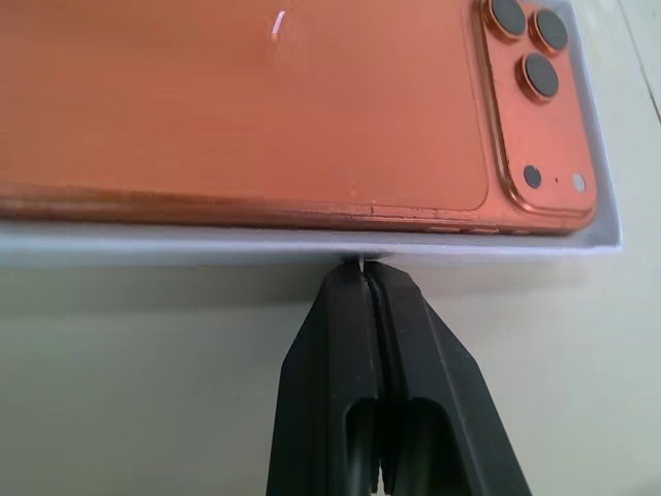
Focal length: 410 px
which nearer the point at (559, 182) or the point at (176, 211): point at (176, 211)
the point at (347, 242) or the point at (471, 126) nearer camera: point at (347, 242)
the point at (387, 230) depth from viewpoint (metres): 0.093
